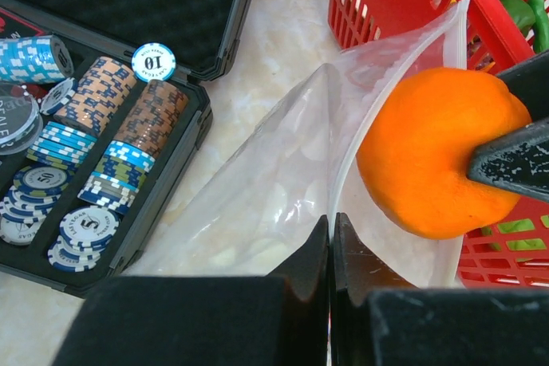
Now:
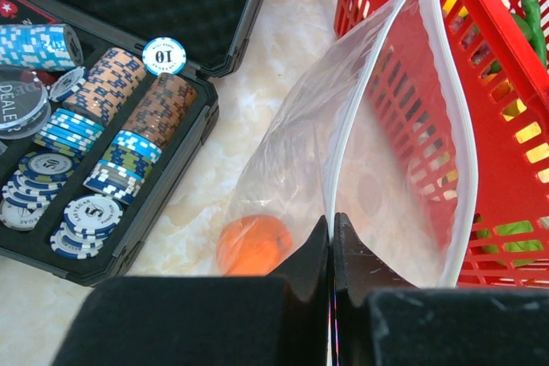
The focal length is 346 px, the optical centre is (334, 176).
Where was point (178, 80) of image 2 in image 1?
[167, 86]
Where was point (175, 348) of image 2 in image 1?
on the gripper
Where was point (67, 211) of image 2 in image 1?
[63, 225]
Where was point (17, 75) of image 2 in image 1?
[7, 90]
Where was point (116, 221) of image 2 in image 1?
[112, 232]
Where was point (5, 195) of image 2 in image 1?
[2, 211]
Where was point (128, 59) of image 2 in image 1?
[116, 67]
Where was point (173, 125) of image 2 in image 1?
[165, 133]
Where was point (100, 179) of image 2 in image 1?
[94, 191]
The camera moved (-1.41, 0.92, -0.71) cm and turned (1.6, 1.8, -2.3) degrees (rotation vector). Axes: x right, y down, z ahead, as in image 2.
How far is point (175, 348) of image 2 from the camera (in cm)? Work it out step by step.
In image 1: it moves with the camera, so can't triangulate
Depth by eye ≈ 3.0 cm
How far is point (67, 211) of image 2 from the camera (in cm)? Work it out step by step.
In image 1: (63, 225)
Lens distortion: small
Corrected for the turn = (63, 225) rotated by (-1.6, -1.8, 2.3) degrees = (42, 225)
Disparity in x = 42 − 67 = -25 px
Pixels from centre = 42 − 334 = -292 px
Depth = (focal length × move right − pixels from centre × move ahead) ÷ disparity = (346 × (-1.41) − (-292) × (-0.71)) ÷ (-25) = (-487.86 − 207.32) ÷ (-25) = -695.18 ÷ (-25) = 27.8 cm
